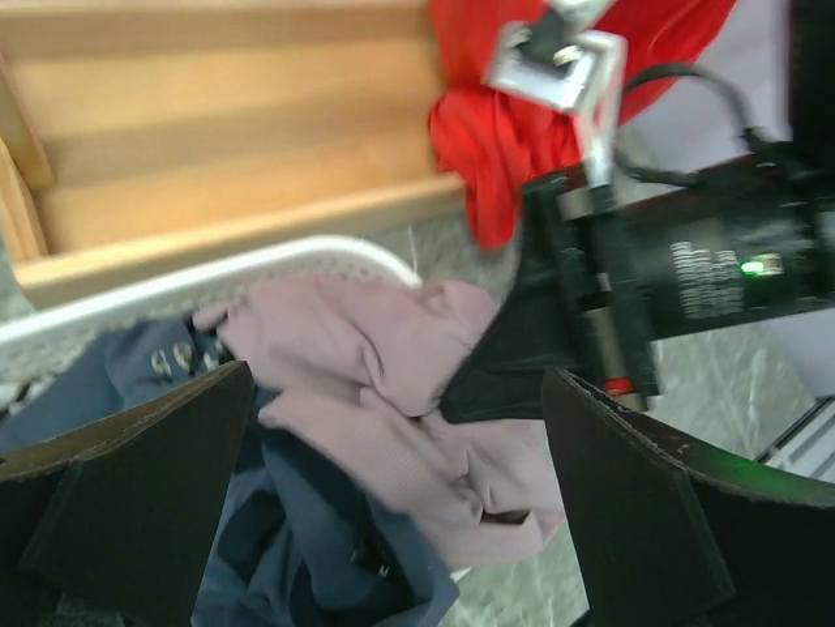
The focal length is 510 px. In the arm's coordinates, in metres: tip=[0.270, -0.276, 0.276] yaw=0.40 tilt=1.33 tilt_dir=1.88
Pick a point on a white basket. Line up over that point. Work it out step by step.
White basket: pixel (39, 345)
Spot straight below the gripper: (321, 441)
Error right in the picture: about -0.148 m
Error up in the picture: about 0.055 m
Picture right, in the arm's axes = (cos(yaw), sin(yaw)) = (cos(0.40), sin(0.40)) = (0.921, 0.389)
Picture up, in the arm's axes = (-sin(yaw), cos(yaw)) = (-0.389, 0.921)
Move = error right * picture right + error up * picture up = -0.148 * (0.921, 0.389) + 0.055 * (-0.389, 0.921) = (-0.158, -0.007) m
Target = tip + move = (0.270, -0.276) + (-0.158, -0.007) = (0.112, -0.283) m
Length of the move = sqrt((-0.158)^2 + (-0.007)^2) = 0.158 m
Lined up before the move (within 0.02 m)? 0.158 >= 0.02, so no
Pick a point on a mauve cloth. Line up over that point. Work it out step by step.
Mauve cloth: pixel (363, 355)
Spot straight below the gripper: (321, 441)
Error right in the picture: about 0.021 m
Error up in the picture: about 0.051 m
Picture right, in the arm's axes = (cos(yaw), sin(yaw)) = (cos(0.40), sin(0.40)) = (0.921, 0.389)
Picture up, in the arm's axes = (-sin(yaw), cos(yaw)) = (-0.389, 0.921)
Move = error right * picture right + error up * picture up = 0.021 * (0.921, 0.389) + 0.051 * (-0.389, 0.921) = (0.000, 0.055) m
Target = tip + move = (0.270, -0.276) + (0.000, 0.055) = (0.270, -0.221) m
Length of the move = sqrt(0.000^2 + 0.055^2) = 0.055 m
Lined up before the move (within 0.02 m)? 0.055 >= 0.02, so no
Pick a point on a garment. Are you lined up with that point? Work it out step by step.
Garment: pixel (493, 137)
Spot straight below the gripper: (321, 441)
Error right in the picture: about 0.136 m
Error up in the picture: about 0.283 m
Picture right, in the arm's axes = (cos(yaw), sin(yaw)) = (cos(0.40), sin(0.40)) = (0.921, 0.389)
Picture up, in the arm's axes = (-sin(yaw), cos(yaw)) = (-0.389, 0.921)
Move = error right * picture right + error up * picture up = 0.136 * (0.921, 0.389) + 0.283 * (-0.389, 0.921) = (0.015, 0.314) m
Target = tip + move = (0.270, -0.276) + (0.015, 0.314) = (0.285, 0.038) m
Length of the move = sqrt(0.015^2 + 0.314^2) = 0.314 m
Lined up (within 0.02 m)? 0.314 >= 0.02, so no
